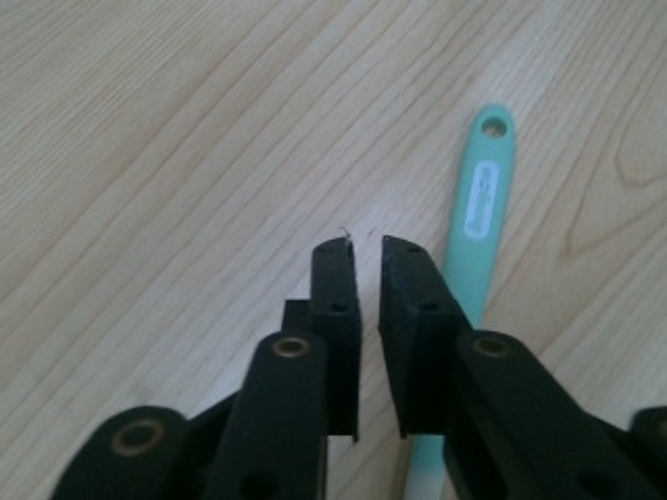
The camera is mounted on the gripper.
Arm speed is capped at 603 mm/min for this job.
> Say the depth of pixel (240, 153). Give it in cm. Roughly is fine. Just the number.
15
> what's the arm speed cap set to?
603 mm/min
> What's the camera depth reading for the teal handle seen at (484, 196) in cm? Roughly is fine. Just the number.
14
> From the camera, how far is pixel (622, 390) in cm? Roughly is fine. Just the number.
12
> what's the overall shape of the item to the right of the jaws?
long and narrow, rounded end
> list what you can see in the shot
A teal utensil-like item with a hole in its end, and the black gripper fingers, over a pale wood-grain surface.
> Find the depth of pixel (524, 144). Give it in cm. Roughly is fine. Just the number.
15
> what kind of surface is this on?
light wood-grain surface
